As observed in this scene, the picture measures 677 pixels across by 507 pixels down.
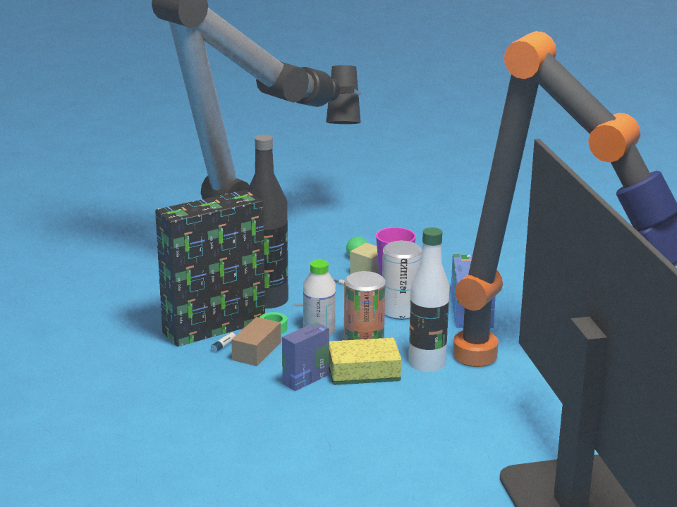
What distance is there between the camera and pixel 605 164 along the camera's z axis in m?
2.847

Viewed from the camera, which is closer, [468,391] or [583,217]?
[583,217]

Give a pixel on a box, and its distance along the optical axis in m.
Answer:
(211, 265), 2.063 m

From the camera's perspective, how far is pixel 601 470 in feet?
5.787

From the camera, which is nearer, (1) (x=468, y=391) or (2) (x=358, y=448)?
(2) (x=358, y=448)

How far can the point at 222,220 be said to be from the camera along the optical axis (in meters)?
2.041

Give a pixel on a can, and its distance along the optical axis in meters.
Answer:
(364,305), 2.027 meters

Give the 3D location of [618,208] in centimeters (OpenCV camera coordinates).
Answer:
(57.7, -9.4, 262.4)

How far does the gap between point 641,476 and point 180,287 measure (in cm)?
84.9

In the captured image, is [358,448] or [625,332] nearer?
[625,332]

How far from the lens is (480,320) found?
6.601 feet

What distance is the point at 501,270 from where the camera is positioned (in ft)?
7.730

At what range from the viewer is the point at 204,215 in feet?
6.625

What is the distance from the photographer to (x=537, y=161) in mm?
1731

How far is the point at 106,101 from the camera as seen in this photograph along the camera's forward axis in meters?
3.223

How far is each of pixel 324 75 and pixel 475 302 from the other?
54.3cm

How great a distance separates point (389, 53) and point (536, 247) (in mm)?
1948

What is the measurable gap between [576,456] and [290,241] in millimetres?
977

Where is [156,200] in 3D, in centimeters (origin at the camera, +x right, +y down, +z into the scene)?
(-37.8, -11.0, 264.3)
